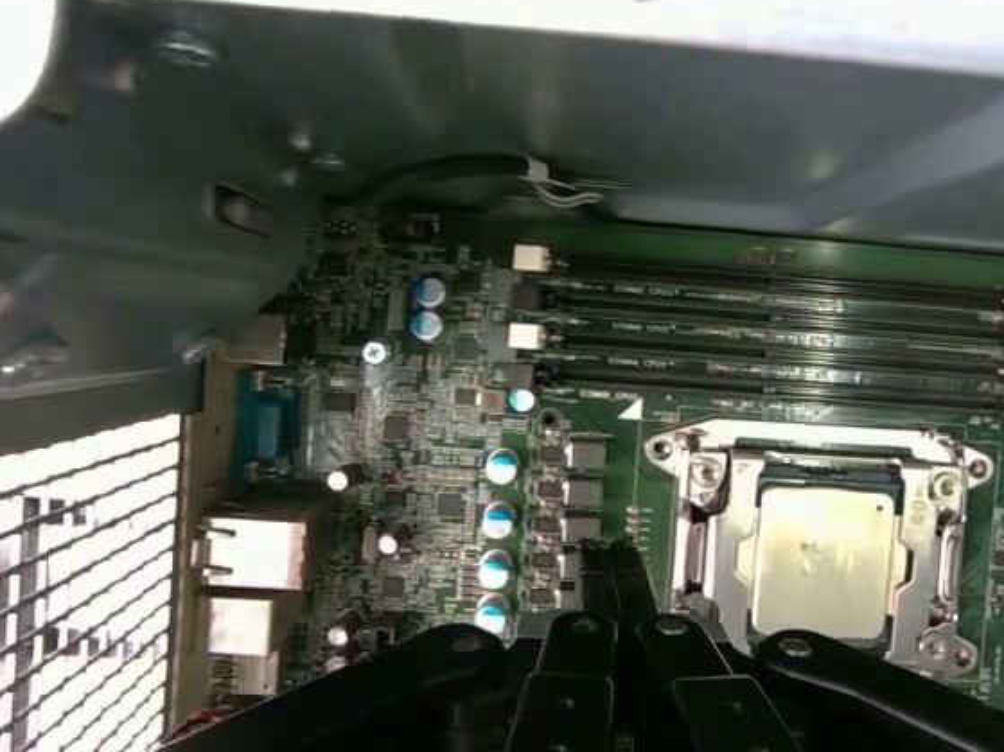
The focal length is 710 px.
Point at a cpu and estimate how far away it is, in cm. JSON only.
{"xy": [823, 560], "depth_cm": 20.1}
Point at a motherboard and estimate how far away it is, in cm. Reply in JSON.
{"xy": [448, 429], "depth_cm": 20.4}
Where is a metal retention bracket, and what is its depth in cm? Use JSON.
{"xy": [690, 528], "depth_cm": 20.3}
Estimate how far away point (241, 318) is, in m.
0.14
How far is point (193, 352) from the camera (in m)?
0.13
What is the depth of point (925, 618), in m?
0.20
